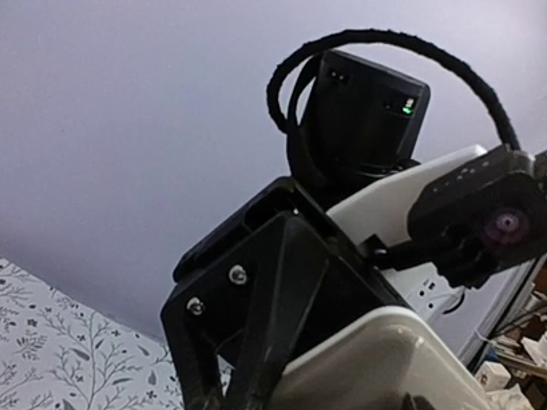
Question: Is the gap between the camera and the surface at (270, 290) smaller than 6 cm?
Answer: Nope.

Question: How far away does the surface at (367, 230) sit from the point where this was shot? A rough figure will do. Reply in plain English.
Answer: It's roughly 17 cm from the lens.

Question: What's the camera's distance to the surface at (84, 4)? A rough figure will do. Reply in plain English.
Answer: Its depth is about 64 cm.

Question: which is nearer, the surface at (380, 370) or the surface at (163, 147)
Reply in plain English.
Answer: The surface at (380, 370), it seems.

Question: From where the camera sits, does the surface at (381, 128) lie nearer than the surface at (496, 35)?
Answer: Yep.

